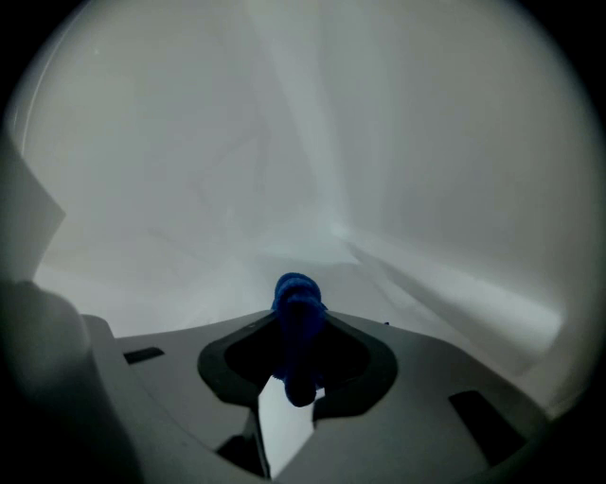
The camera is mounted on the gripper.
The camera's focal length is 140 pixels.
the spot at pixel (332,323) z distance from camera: 8 centimetres
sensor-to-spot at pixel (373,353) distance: 5 centimetres
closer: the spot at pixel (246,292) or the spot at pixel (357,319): The spot at pixel (357,319)
